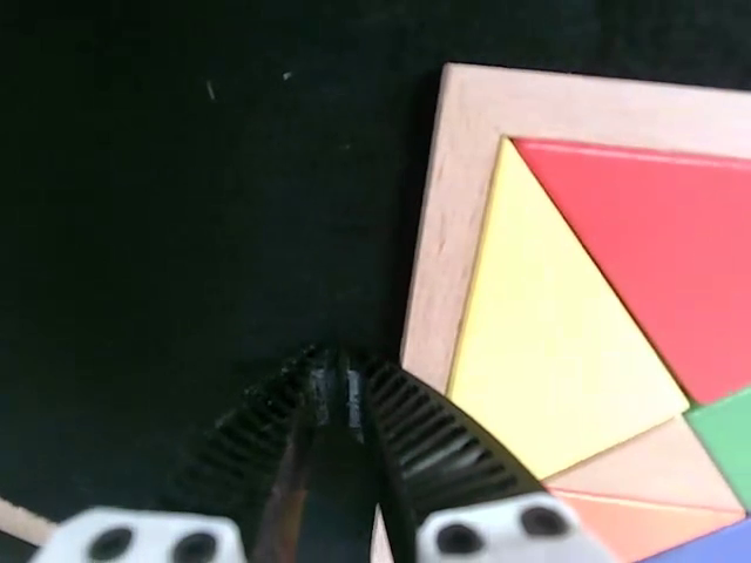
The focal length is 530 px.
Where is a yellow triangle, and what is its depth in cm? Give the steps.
Pixel: (552, 340)
Opposite edges: (451, 373), (600, 271)
Apparent size = sqrt((600 - 451)^2 + (373 - 271)^2) = 181 px
Real size ≈ 3.8 cm
Distance = focal length * real size / apparent size = 530 * 3.8 / 181 = 11.1 cm
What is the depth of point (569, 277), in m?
0.11
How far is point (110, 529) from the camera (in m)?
0.07
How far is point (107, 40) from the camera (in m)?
0.09
